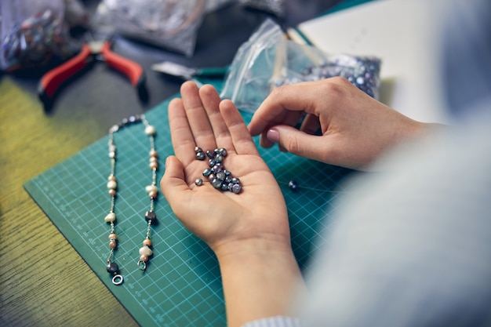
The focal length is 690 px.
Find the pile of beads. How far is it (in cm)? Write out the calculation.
Position in the image: (217, 171)
Edge pixels: (198, 147), (235, 193)
Size in the image = √((235 - 198)² + (193 - 147)²) = 59 px
Physical size ≈ 5.8 cm
Depth = focal length × physical size / size in the image = 690 × 5.8 / 59 = 67.8 cm
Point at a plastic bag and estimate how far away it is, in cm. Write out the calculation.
Position in the image: (289, 68)
Edge pixels: (230, 68), (380, 63)
Size in the image = √((380 - 230)² + (68 - 63)²) = 150 px
Physical size ≈ 17.4 cm
Depth = focal length × physical size / size in the image = 690 × 17.4 / 150 = 80.0 cm
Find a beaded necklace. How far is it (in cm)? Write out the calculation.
Position in the image: (112, 193)
Edge pixels: (120, 284), (136, 116)
Size in the image = √((136 - 120)² + (284 - 116)²) = 169 px
Physical size ≈ 16.9 cm
Depth = focal length × physical size / size in the image = 690 × 16.9 / 169 = 69.0 cm
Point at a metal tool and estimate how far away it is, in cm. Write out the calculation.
Position in the image: (84, 62)
Edge pixels: (41, 78), (139, 64)
Size in the image = √((139 - 41)² + (78 - 64)²) = 99 px
Physical size ≈ 12.1 cm
Depth = focal length × physical size / size in the image = 690 × 12.1 / 99 = 84.3 cm
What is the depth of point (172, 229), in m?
0.688
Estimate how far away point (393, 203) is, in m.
0.537
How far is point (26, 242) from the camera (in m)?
0.690
